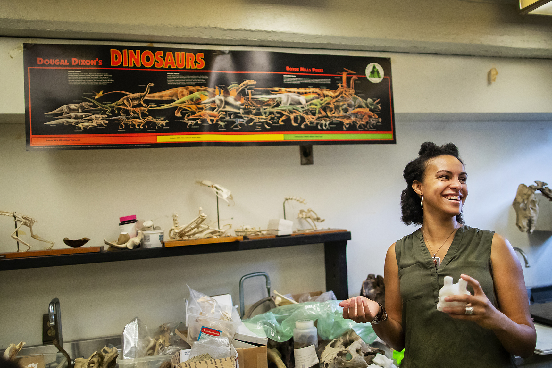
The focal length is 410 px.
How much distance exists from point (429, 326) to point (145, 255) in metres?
1.46

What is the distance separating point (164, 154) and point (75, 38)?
804 mm

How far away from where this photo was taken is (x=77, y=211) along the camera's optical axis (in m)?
2.46

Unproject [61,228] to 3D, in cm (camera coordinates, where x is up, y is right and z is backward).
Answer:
(-27, -128, -244)

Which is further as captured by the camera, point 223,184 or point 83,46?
point 223,184

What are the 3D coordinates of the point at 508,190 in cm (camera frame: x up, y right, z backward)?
(-6, 190, -327)

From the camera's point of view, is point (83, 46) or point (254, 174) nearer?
point (83, 46)

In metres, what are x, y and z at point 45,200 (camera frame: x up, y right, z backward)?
(-0.10, -1.36, -2.43)

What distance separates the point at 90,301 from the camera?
2.42 meters

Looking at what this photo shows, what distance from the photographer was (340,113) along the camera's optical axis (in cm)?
260

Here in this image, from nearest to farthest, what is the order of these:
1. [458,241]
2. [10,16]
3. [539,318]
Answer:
[458,241] < [10,16] < [539,318]

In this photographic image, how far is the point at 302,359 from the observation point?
6.61ft

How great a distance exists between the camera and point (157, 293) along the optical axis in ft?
8.24

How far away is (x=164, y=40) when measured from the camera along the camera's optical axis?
2.37 metres

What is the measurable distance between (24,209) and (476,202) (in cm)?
315

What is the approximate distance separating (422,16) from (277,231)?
1.70m

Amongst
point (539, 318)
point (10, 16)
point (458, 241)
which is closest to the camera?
point (458, 241)

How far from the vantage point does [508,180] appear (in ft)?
10.7

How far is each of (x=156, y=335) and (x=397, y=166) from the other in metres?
2.01

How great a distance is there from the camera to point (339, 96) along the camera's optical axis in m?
2.61

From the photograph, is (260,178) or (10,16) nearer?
(10,16)

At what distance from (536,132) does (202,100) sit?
280 centimetres

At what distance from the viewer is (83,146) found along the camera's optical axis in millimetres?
2225
